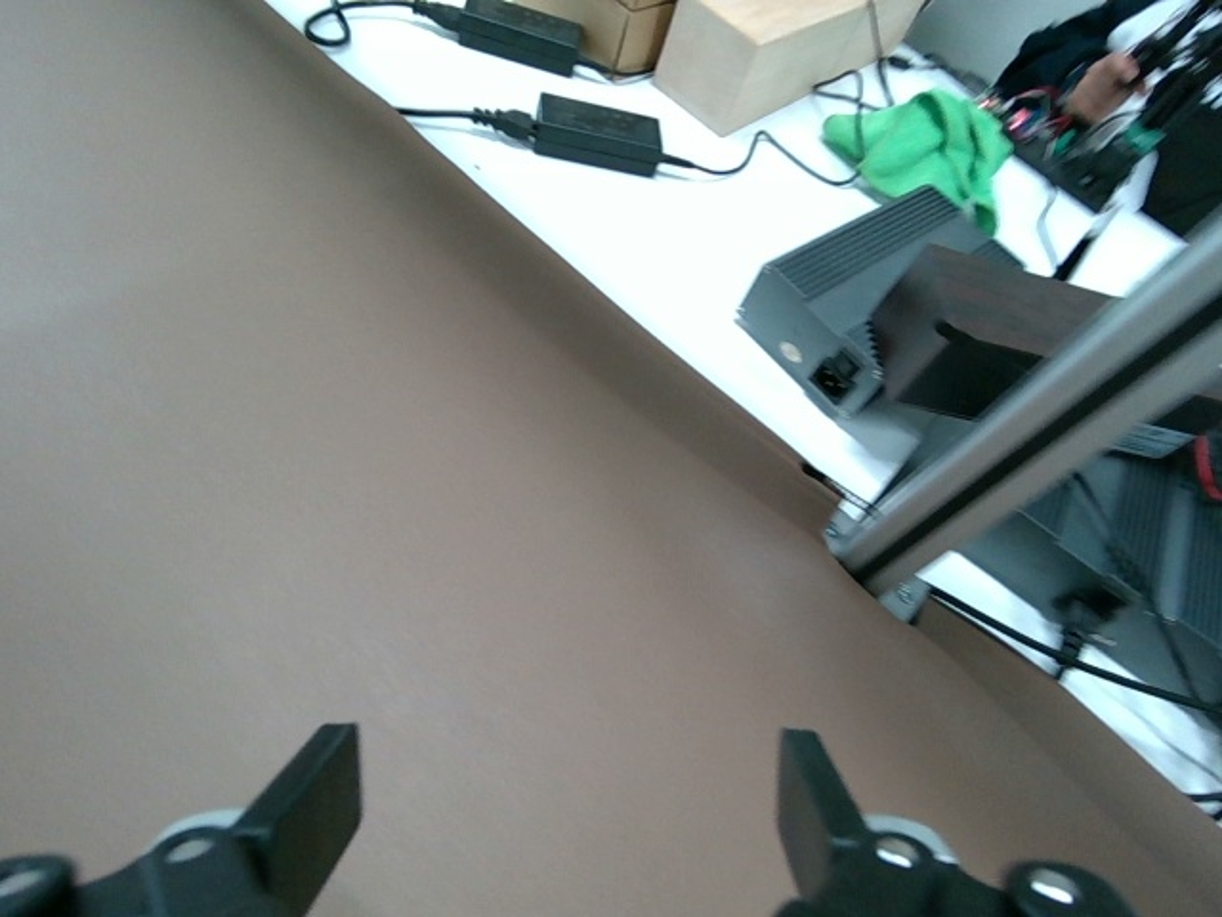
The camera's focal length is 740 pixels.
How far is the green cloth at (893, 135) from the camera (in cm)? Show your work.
True size ~ 16.6 cm
Opposite edges: (836, 115), (996, 172)
Size in pixels = sqrt((996 - 836)**2 + (172 - 115)**2) = 170 px
Distance from the camera = focal length * true size / size in pixels = 740 * 16.6 / 170 = 72.3 cm
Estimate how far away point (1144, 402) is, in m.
0.284
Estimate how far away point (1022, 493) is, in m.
0.340
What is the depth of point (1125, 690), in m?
0.468
